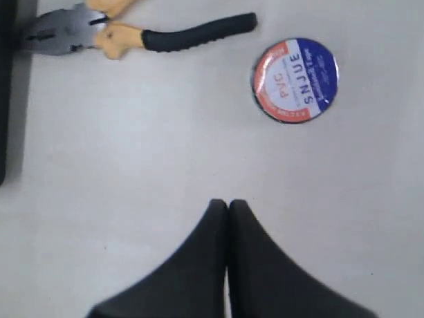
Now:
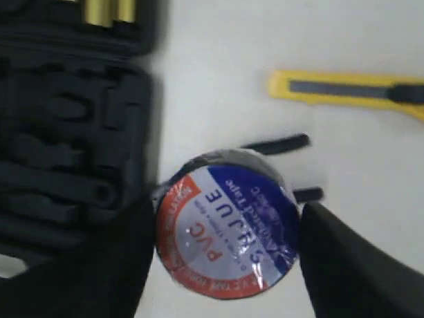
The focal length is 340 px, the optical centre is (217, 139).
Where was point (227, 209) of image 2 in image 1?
moved
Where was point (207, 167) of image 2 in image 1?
moved
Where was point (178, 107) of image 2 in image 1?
out of view
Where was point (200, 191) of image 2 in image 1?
moved
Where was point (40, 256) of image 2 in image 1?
out of view
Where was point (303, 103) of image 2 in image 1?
out of view
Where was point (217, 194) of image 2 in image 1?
moved
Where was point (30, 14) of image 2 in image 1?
out of view
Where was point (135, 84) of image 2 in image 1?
out of view
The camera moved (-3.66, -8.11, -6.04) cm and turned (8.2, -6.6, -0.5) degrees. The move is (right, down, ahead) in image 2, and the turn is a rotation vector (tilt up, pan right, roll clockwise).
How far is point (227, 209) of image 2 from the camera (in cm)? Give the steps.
In image 1: it moved, so can't triangulate
Estimated depth ≈ 11.6 cm
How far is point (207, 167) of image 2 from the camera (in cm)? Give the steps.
In image 1: it moved, so can't triangulate
Estimated depth ≈ 11.2 cm
